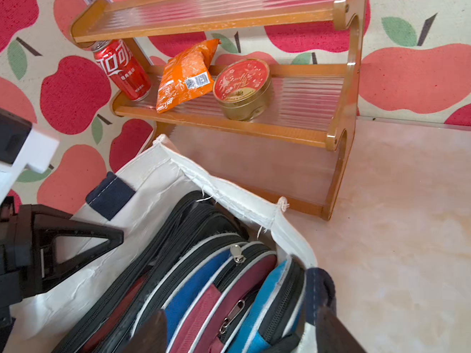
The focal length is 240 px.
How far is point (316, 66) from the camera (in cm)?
39.6
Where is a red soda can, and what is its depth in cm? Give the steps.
Location: (114, 58)
Endpoints: (110, 78), (134, 57)
Apparent span = sqrt((134 - 110)^2 + (78 - 57)^2) = 32 px
Physical span ≈ 6.3 cm
Depth = focal length * physical span / apparent span = 240 * 6.3 / 32 = 47.2 cm
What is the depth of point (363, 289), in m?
0.364
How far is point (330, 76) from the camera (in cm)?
38.7
